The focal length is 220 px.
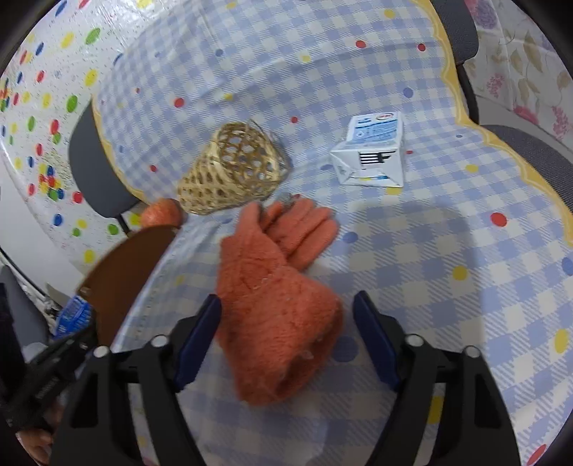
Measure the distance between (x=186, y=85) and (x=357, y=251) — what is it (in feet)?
0.972

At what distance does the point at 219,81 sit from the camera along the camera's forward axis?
22.2 cm

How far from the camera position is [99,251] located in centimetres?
50.0

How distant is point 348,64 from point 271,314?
279 millimetres

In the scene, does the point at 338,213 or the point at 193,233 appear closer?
the point at 338,213

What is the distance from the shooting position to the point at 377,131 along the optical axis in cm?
19.2

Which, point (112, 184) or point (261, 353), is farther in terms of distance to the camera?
point (112, 184)

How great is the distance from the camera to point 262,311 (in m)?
0.112

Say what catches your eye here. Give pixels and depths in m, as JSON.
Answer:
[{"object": "orange fuzzy glove", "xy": [279, 287], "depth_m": 0.119}]

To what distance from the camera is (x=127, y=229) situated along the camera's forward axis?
1.424 feet

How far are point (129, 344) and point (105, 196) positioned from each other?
0.345 meters

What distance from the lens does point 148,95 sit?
226mm

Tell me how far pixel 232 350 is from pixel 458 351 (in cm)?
11.9

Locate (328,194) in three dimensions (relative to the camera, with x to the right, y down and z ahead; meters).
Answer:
(0.041, -0.046, 0.207)

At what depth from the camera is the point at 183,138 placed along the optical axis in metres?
0.272

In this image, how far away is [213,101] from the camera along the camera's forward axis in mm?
240

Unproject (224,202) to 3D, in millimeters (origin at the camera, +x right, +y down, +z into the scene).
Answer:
(-74, -47, 254)

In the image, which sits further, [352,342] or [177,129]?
[177,129]
